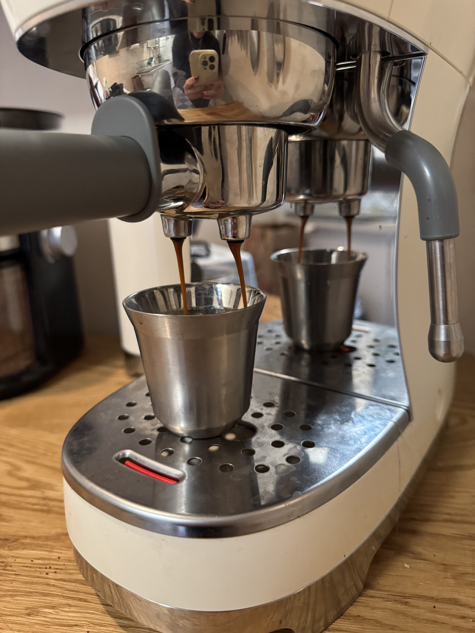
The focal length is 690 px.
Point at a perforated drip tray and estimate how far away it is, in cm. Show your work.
Position in the image: (230, 465)
Edges: (65, 475), (399, 432)
Size in the image = √((399 − 65)² + (475 − 432)²) = 337 px
Physical size ≈ 14.7 cm
Depth = focal length × physical size / size in the image = 690 × 14.7 / 337 = 30.1 cm
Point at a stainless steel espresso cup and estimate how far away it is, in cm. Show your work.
Position in the image: (197, 354)
Edges: (190, 284), (206, 436)
Size in the image = √((206 − 190)² + (436 − 284)²) = 153 px
Physical size ≈ 6.6 cm
Depth = focal length × physical size / size in the image = 690 × 6.6 / 153 = 29.8 cm
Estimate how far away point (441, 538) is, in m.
0.333
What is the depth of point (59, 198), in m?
0.217
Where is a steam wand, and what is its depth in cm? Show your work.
Position in the image: (425, 188)
Edges: (367, 23), (460, 355)
Size in the image = √((460 − 367)² + (355 − 23)²) = 345 px
Physical size ≈ 14.0 cm
Depth = focal length × physical size / size in the image = 690 × 14.0 / 345 = 28.0 cm
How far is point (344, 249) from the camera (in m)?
0.428
